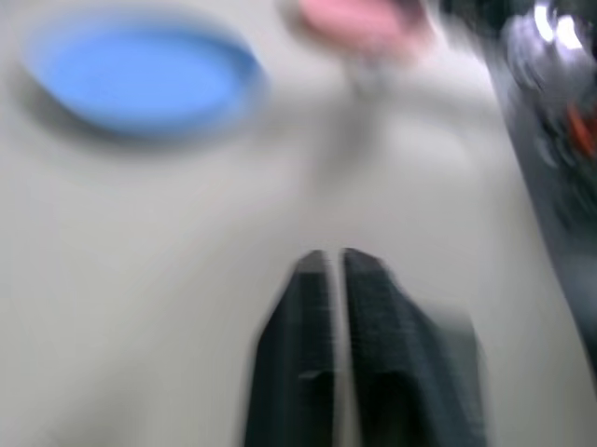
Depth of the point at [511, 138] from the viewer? Around 0.405 m.
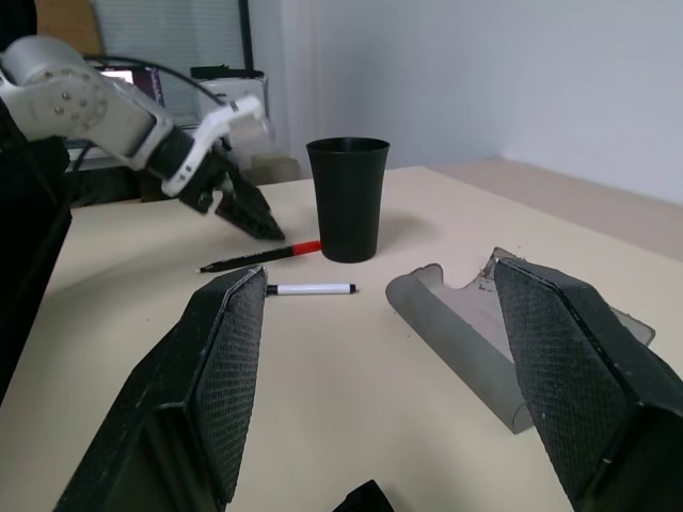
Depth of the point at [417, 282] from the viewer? Around 0.325 m.
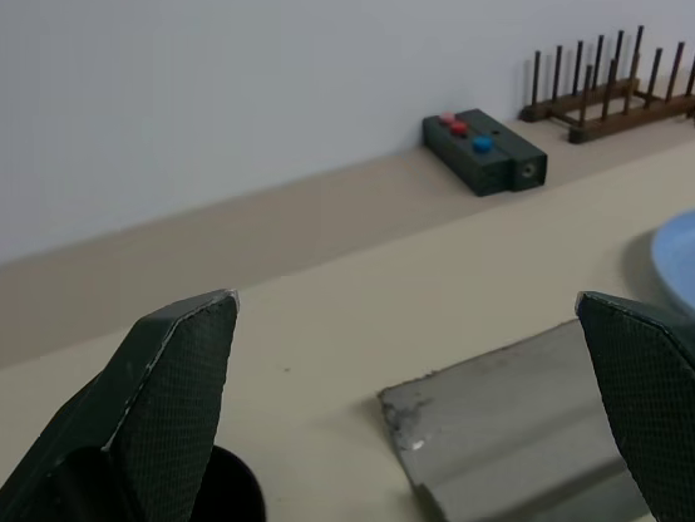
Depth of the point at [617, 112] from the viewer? Around 0.672 m.
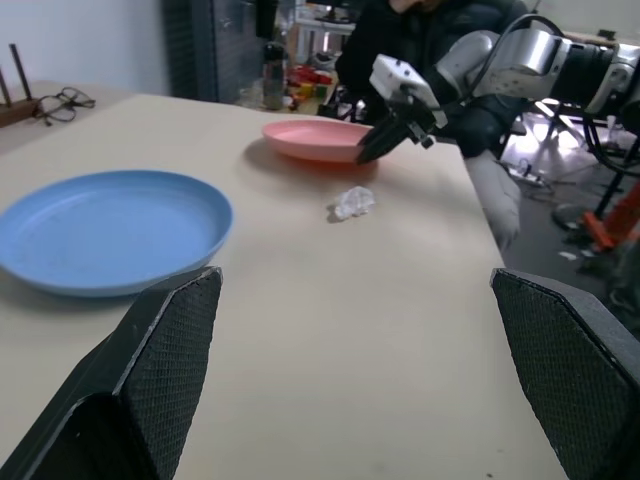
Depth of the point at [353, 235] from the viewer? Around 0.413 m.
